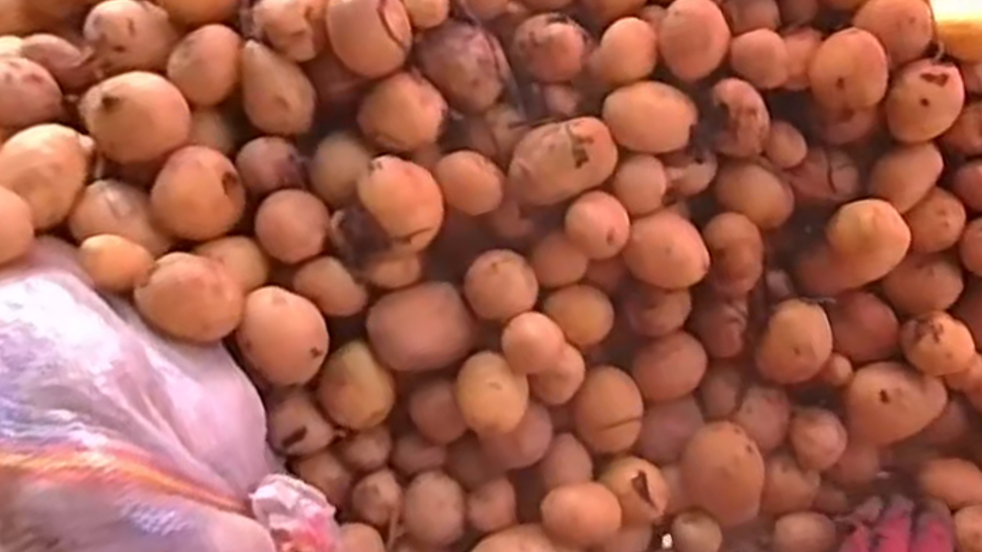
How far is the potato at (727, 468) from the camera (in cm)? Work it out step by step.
Edges: (724, 421), (724, 526)
Real size ≈ 6.4 cm
Size in pixels = 526 - 421 = 105 px
Focal length ≈ 1020 px
Depth = focal length × real size / size in pixels = 1020 × 6.4 / 105 = 62.2 cm
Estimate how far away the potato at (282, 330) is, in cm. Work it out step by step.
Edges: (282, 288), (282, 388)
Real size ≈ 5.5 cm
Size in pixels = 388 - 288 = 100 px
Depth = focal length × real size / size in pixels = 1020 × 5.5 / 100 = 56.1 cm
